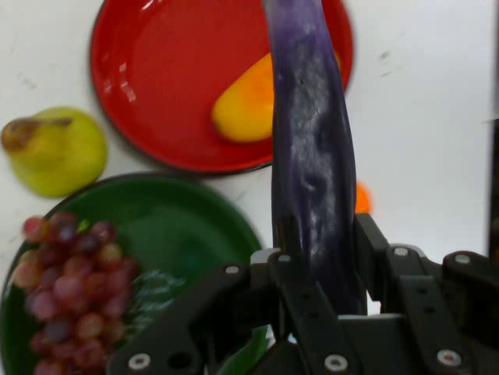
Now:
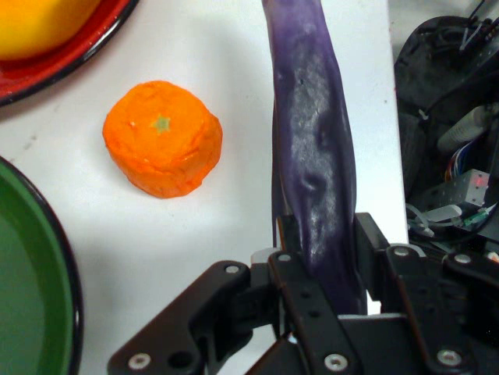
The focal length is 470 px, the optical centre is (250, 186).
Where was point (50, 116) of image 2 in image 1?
[255, 180]
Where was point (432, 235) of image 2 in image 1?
hidden
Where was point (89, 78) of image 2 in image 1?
hidden
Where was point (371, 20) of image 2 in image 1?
[476, 145]
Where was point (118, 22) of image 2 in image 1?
hidden
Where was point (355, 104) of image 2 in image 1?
[460, 201]
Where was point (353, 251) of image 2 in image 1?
moved
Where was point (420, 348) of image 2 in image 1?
on the gripper
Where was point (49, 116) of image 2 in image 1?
[254, 180]
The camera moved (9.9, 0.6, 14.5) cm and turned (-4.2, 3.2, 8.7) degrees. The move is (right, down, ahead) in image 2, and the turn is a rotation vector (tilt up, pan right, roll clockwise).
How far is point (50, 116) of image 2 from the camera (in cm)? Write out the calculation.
Match in image 1: (255, 180)
Lens distortion: small
Corrected for the turn = (255, 180) rotated by (4.2, -3.2, -8.7) degrees = (225, 147)
Disparity in x = 225 − 50 = 175 px
Pixels from centre = 225 − 250 = -25 px
Depth = (focal length × move right − pixels from centre × move ahead) ÷ disparity = (470 × 9.9 − (-25) × 14.5) ÷ 175 = (4653 − (-362.5)) ÷ 175 = 5015.5 ÷ 175 = 28.7 cm
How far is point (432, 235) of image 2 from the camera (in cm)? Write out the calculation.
Match in image 1: hidden, so can't triangulate
Depth ≈ 67.3 cm
